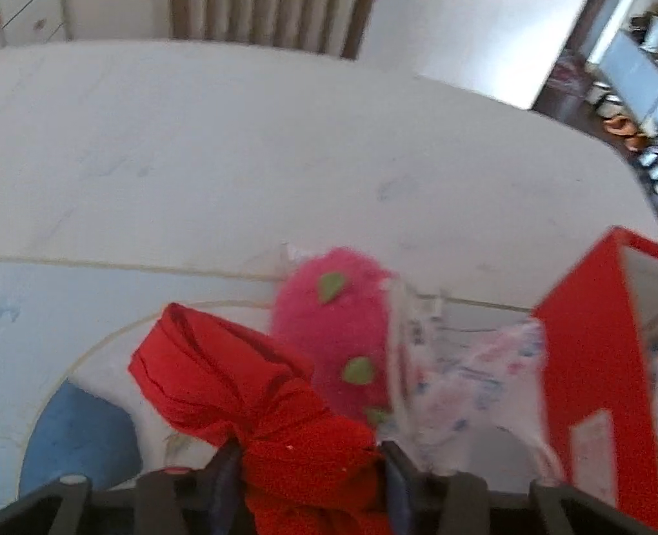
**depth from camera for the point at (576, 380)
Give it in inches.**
9.6

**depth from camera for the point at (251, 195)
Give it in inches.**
13.4

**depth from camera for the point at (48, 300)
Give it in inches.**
10.4

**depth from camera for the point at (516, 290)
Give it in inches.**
13.2

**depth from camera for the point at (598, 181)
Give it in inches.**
17.9

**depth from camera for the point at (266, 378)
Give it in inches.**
5.4

